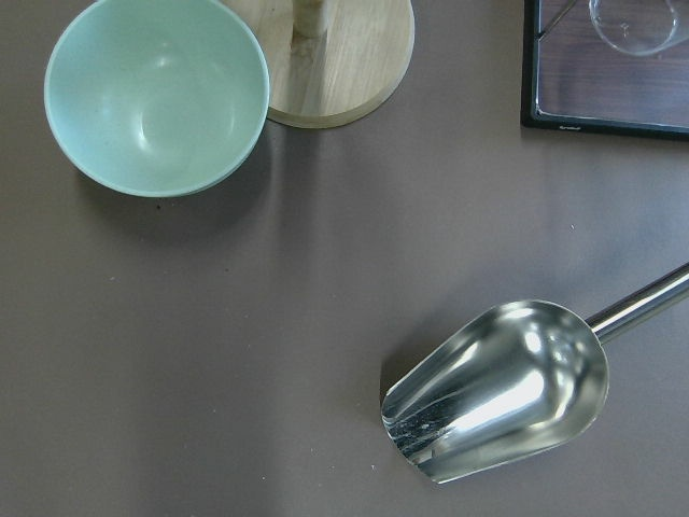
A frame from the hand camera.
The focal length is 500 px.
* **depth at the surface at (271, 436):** 373 millimeters
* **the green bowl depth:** 398 millimeters
